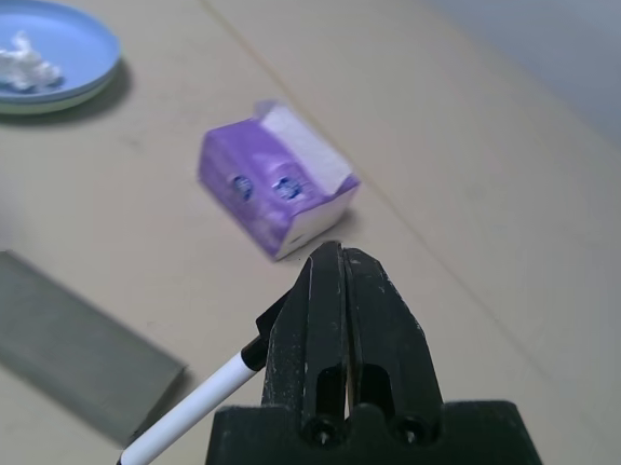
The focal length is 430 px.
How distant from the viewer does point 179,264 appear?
13.64 inches

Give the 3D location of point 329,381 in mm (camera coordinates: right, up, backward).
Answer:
(4, -27, -79)

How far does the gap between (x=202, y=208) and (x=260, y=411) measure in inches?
13.52

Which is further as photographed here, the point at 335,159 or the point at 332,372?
the point at 335,159

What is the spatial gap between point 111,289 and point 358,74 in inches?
19.74

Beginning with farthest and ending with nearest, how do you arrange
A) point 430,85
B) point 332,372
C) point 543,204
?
point 430,85 → point 543,204 → point 332,372

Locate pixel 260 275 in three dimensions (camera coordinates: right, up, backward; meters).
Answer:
(-0.043, -0.037, -0.366)

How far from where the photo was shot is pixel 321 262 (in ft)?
0.352

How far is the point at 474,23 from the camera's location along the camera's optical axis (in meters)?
1.158

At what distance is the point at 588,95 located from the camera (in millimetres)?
1020

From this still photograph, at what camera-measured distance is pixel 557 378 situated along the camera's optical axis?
40.2 centimetres

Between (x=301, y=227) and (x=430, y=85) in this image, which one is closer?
(x=301, y=227)

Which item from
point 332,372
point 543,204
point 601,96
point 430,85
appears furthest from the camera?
point 601,96

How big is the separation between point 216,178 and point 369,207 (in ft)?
0.571

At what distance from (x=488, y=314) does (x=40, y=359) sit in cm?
38.1

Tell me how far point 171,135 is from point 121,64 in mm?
132

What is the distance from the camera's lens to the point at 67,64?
436 mm

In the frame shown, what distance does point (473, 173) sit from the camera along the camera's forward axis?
582 millimetres

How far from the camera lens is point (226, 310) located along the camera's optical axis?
0.335 meters

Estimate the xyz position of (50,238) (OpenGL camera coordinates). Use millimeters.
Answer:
(-203, -5, -322)

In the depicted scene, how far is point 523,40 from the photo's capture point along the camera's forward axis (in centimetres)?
108.0

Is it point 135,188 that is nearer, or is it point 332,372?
point 332,372

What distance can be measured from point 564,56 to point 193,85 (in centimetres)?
94.4
